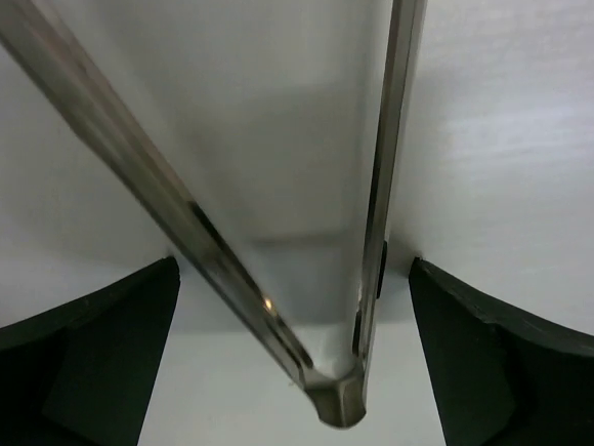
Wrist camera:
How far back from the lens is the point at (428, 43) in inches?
4.0 inches
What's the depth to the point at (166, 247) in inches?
5.8 inches
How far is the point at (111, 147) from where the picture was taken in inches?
4.8 inches
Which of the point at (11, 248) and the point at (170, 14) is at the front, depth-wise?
The point at (170, 14)
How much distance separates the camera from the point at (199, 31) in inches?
4.0 inches
